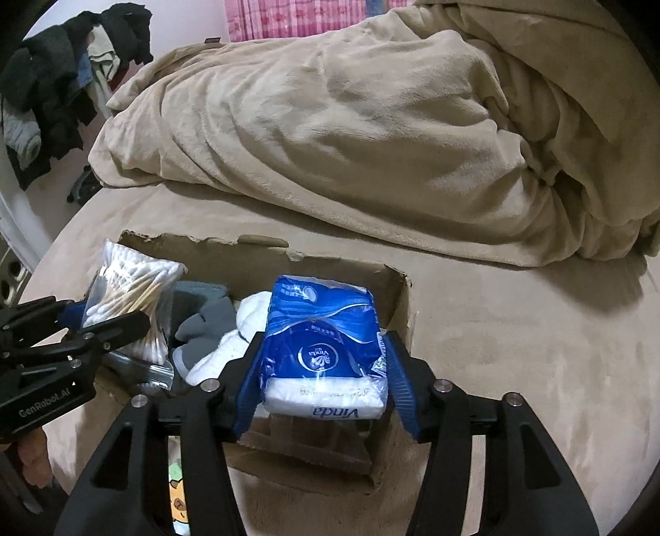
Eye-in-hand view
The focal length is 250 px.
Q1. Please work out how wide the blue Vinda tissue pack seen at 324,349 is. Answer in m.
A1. 0.052 meters

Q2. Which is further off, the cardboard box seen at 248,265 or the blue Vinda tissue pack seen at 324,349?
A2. The cardboard box

